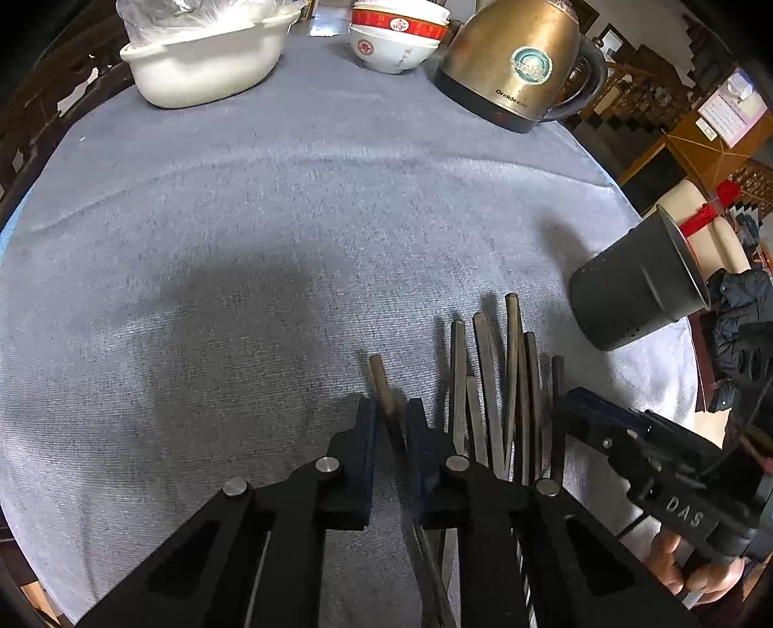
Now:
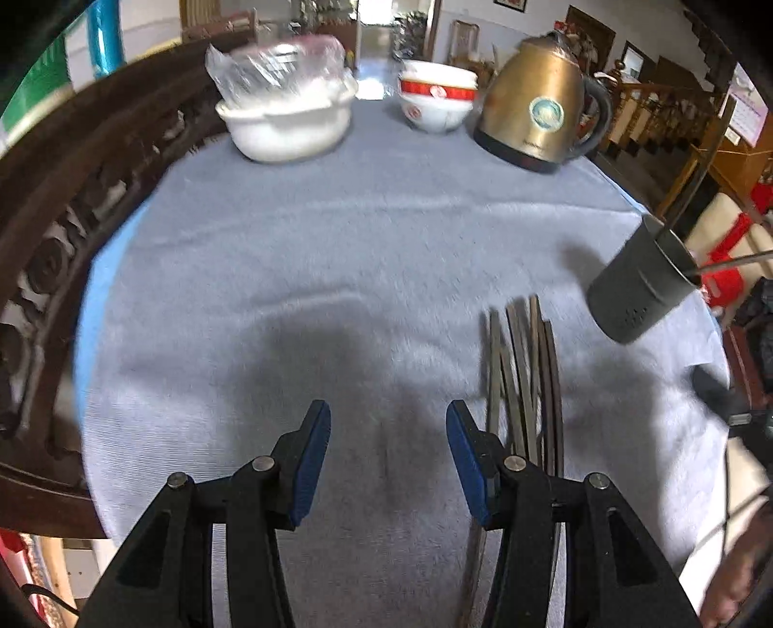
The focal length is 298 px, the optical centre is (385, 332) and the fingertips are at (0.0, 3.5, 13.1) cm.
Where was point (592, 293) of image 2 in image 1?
[574, 287]
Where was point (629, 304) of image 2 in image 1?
[625, 311]
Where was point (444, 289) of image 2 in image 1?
[385, 277]
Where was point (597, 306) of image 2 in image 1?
[581, 304]
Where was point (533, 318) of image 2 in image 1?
[511, 329]
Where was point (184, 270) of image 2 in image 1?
[54, 264]
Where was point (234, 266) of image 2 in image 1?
[107, 253]
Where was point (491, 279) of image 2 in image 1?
[452, 264]
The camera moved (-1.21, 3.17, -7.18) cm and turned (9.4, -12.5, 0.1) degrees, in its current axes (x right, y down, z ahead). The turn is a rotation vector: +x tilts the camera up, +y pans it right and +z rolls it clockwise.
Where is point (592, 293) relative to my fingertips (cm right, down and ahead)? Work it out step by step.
Same point in image 1: (574, 287)
Lens distortion: too large to triangulate
Depth by eye ≈ 22.8 cm
Right of the camera ≈ 19.3 cm
Down from the camera ≈ -3.6 cm
Offset = (right, down, depth) - fingertips = (19.3, -3.6, 22.8) - (0.0, 3.5, 13.1) = (19.3, -7.1, 9.7) cm
Between the fingers? no
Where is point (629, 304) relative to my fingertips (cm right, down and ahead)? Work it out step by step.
Same point in image 1: (625, 311)
Lens distortion: large, but it mostly cancels out here
Corrected for the turn = (625, 311) rotated by (-9.4, 12.5, -0.1) degrees = (758, 360)
Shift in x = 758 - 629 = 129 px
Pixels from centre = 758 - 385 = 373 px
Depth = (focal length · move right - pixels from centre · move ahead) / shift = (298 · (-1.21) - 373 · (-7.18)) / 129 = (-360.58 - (-2678.14)) / 129 = 2317.56 / 129 = 18.0 cm
Right of the camera ≈ 19.8 cm
Down from the camera ≈ -2.2 cm
Offset = (right, down, depth) - fingertips = (19.8, -2.2, 18.0) - (0.0, 3.5, 13.1) = (19.8, -5.7, 4.9) cm
Between the fingers? no
